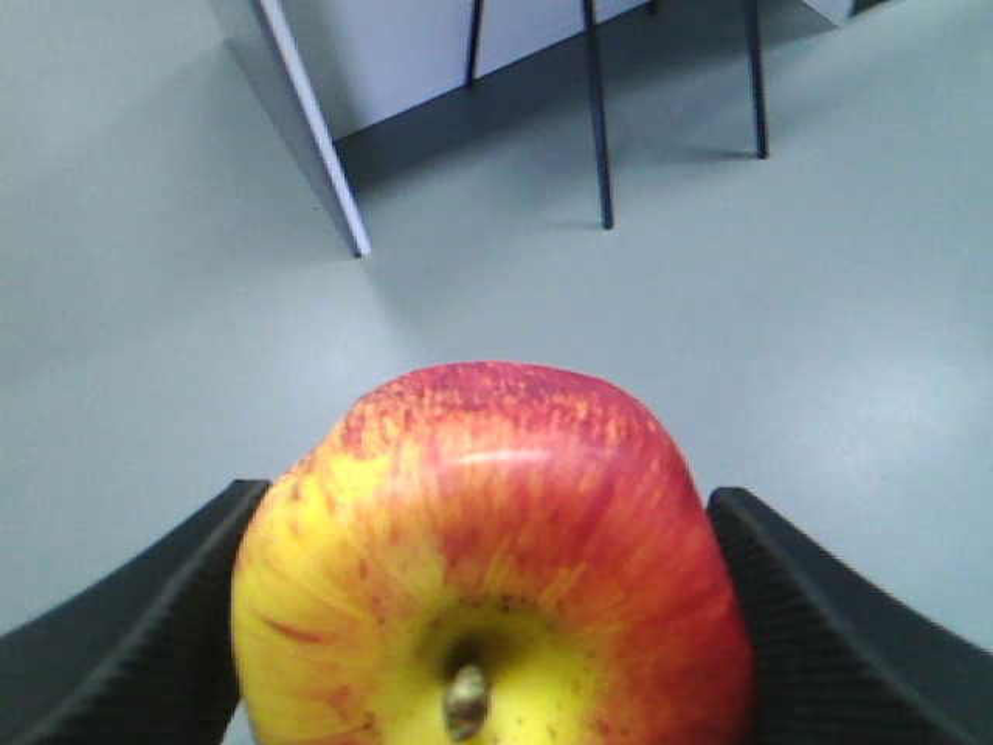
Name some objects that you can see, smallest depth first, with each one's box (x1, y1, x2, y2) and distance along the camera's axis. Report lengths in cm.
black metal-legged furniture: [0, 481, 268, 745], 7.8 cm
white panel: [285, 0, 639, 137], 153.5 cm

